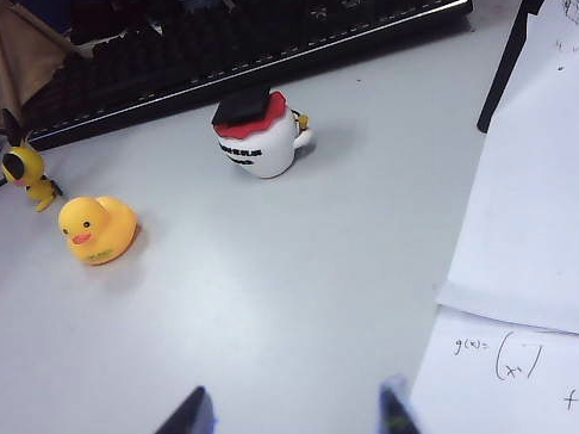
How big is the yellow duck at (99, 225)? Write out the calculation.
Actual span: about 4.5 cm
Edge pixels: (86, 197), (116, 259)
Span in pixels = sqrt((116 - 86)^2 + (259 - 197)^2) = 69 px
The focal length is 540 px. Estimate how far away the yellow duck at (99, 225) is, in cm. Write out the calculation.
Depth = focal length * actual span / span in pixels = 540 * 4.5 / 69 = 35.2 cm
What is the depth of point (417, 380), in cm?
22.7
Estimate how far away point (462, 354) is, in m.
0.230
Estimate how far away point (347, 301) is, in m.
0.273
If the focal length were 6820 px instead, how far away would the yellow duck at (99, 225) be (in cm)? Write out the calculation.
Depth = focal length * actual span / span in pixels = 6820 * 4.5 / 69 = 444.8 cm
